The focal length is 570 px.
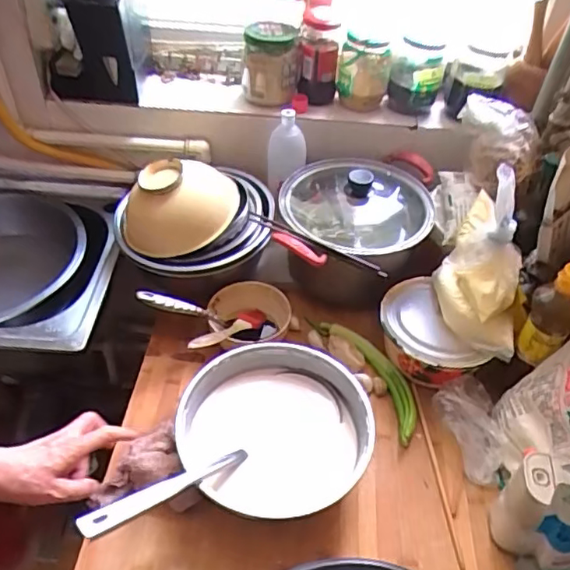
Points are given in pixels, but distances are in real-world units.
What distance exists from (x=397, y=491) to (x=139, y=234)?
1.637 feet

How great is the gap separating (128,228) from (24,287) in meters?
0.317

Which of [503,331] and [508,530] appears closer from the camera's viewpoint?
[508,530]

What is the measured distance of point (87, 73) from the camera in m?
0.849

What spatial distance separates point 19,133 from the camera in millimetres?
902

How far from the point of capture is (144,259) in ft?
2.671

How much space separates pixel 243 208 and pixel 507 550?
56.5cm

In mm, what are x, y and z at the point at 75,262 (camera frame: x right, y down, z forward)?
(-338, -37, 918)

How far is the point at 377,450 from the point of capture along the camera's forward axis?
73.3 cm

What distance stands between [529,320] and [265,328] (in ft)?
1.212

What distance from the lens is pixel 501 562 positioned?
64.8 centimetres

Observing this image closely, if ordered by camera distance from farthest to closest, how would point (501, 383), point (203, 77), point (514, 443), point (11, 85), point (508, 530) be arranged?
point (203, 77)
point (11, 85)
point (501, 383)
point (514, 443)
point (508, 530)

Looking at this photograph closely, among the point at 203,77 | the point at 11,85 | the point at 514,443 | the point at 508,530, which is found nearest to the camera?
the point at 508,530

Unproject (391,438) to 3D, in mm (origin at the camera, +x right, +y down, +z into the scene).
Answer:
(138, 199, 740)

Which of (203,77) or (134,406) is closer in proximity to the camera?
(134,406)

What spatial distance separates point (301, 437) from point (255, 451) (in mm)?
59

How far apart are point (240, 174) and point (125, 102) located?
21.0 centimetres

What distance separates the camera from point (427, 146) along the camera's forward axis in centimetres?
98.4

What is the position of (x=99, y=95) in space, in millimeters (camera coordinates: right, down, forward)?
(-288, -294, 884)

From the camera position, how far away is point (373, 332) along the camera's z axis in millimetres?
923

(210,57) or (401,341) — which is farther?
(210,57)

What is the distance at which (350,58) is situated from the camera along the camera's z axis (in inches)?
35.48

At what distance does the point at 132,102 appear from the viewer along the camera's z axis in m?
0.889
